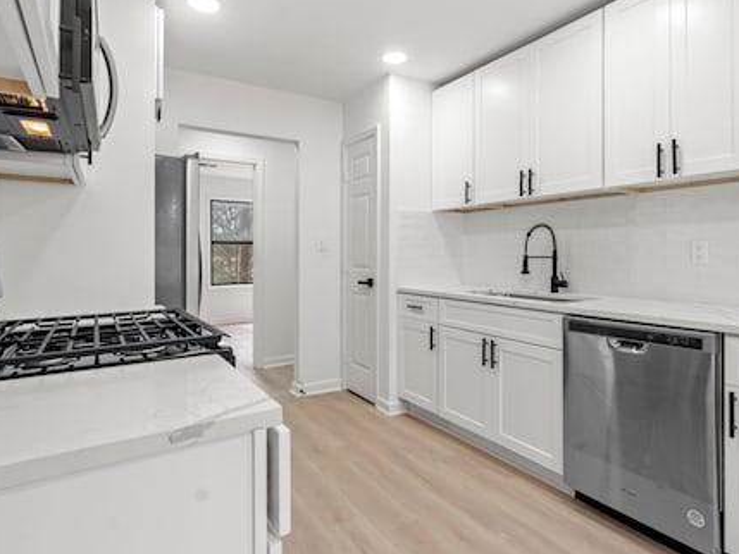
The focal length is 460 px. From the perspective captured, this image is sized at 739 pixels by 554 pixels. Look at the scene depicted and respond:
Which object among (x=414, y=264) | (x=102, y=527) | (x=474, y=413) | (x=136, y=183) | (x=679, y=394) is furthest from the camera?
(x=414, y=264)

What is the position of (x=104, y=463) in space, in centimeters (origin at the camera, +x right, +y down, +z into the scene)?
(-34, 24, 65)

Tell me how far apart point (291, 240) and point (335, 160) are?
3.97 ft

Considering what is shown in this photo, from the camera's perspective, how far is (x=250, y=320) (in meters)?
8.19

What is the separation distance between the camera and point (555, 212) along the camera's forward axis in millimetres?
2883

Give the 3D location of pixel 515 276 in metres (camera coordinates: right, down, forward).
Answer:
(1.04, -0.01, 3.18)

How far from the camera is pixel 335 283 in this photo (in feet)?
13.4

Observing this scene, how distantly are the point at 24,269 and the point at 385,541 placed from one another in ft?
6.16

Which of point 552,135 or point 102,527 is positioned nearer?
point 102,527

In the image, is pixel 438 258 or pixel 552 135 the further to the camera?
pixel 438 258

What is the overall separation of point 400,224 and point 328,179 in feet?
3.09

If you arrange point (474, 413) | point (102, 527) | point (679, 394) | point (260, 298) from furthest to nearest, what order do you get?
point (260, 298), point (474, 413), point (679, 394), point (102, 527)

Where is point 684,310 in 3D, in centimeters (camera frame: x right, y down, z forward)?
(136, 14, 189)

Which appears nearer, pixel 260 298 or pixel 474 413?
pixel 474 413

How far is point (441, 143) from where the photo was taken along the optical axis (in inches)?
135

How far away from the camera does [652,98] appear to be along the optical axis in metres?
2.04

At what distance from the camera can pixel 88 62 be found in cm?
96

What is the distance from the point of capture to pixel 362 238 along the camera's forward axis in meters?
3.79

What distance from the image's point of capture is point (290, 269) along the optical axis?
4972 mm

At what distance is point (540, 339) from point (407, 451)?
107 centimetres

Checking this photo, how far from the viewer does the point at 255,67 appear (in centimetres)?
335

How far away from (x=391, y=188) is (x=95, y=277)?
1971 mm

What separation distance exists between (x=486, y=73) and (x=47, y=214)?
8.48 feet
